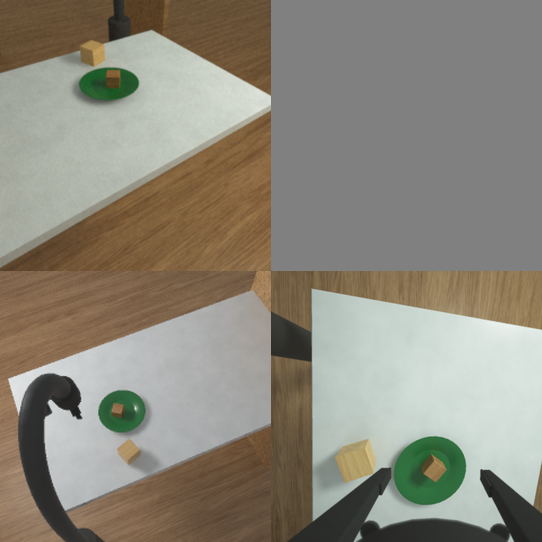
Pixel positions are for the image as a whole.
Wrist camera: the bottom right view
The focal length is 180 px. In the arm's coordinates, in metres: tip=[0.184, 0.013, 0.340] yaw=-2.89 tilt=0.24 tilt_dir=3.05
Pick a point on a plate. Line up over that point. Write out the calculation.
Plate: at (419, 482)
Going straight down, the gripper lands at: (408, 408)
Offset right in the picture ~ 0.025 m
Offset up in the picture ~ -0.176 m
Picture right, in the arm's axes = (cos(yaw), sin(yaw)) = (cos(-2.89), sin(-2.89)) = (-0.969, -0.249)
Picture up, in the arm's axes = (-sin(yaw), cos(yaw)) = (0.249, -0.969)
Move = offset right * picture right + offset up * picture up = 0.025 * (-0.969, -0.249) + (-0.176) * (0.249, -0.969) = (-0.068, 0.164) m
New position = tip + move = (0.184, 0.013) + (-0.068, 0.164) = (0.116, 0.177) m
Length of the move = sqrt((-0.068)**2 + 0.164**2) = 0.178 m
Lined up before the move (within 0.02 m)? 0.178 >= 0.02, so no
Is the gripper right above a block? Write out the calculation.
Block: at (356, 461)
Going straight down, the gripper lands at: (408, 408)
Offset right in the picture ~ -0.099 m
Offset up in the picture ~ -0.087 m
Picture right, in the arm's axes = (cos(yaw), sin(yaw)) = (cos(-2.89), sin(-2.89)) = (-0.969, -0.249)
Picture up, in the arm's axes = (-sin(yaw), cos(yaw)) = (0.249, -0.969)
Move = offset right * picture right + offset up * picture up = -0.099 * (-0.969, -0.249) + (-0.087) * (0.249, -0.969) = (0.074, 0.109) m
New position = tip + move = (0.184, 0.013) + (0.074, 0.109) = (0.258, 0.122) m
Length of the move = sqrt(0.074**2 + 0.109**2) = 0.132 m
Lined up (within 0.02 m)? 0.132 >= 0.02, so no
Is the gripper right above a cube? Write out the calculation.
Cube: at (433, 468)
Going straight down, the gripper lands at: (408, 408)
Offset right in the picture ~ 0.048 m
Offset up in the picture ~ -0.123 m
Picture right, in the arm's axes = (cos(yaw), sin(yaw)) = (cos(-2.89), sin(-2.89)) = (-0.969, -0.249)
Picture up, in the arm's axes = (-sin(yaw), cos(yaw)) = (0.249, -0.969)
Move = offset right * picture right + offset up * picture up = 0.048 * (-0.969, -0.249) + (-0.123) * (0.249, -0.969) = (-0.077, 0.107) m
New position = tip + move = (0.184, 0.013) + (-0.077, 0.107) = (0.107, 0.120) m
Length of the move = sqrt((-0.077)**2 + 0.107**2) = 0.132 m
Lined up (within 0.02 m)? 0.132 >= 0.02, so no
